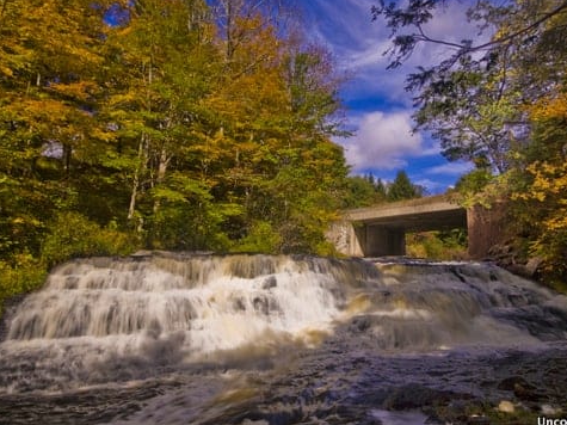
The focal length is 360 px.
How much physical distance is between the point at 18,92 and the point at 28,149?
2.19 metres

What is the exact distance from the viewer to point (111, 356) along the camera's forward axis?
6302mm

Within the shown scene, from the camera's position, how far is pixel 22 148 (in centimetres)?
949

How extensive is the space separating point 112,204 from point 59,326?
784 cm

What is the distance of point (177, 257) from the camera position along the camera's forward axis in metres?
9.63

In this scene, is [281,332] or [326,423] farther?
[281,332]

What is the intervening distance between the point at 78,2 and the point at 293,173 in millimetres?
8867

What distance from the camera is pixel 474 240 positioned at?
21.2m

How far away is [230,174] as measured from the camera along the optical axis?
14901 millimetres

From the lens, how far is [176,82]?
12.3 metres

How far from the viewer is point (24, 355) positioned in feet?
20.0

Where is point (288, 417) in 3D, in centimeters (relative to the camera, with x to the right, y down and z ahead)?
(6, 223, 403)

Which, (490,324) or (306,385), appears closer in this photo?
(306,385)

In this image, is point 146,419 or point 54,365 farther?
point 54,365

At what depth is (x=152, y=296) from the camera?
7.80 m

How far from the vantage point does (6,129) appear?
8796 millimetres

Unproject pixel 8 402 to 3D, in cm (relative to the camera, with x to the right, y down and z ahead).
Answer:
(-349, 243, 501)

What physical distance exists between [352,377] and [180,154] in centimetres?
1117

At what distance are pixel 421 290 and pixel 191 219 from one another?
8568mm

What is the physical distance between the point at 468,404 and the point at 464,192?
41.9ft

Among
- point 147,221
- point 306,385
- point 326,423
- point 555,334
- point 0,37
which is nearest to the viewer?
point 326,423

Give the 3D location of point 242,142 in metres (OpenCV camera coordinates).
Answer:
(-1.72, -3.03, 15.91)

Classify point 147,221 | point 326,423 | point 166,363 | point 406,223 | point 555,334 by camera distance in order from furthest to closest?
point 406,223, point 147,221, point 555,334, point 166,363, point 326,423
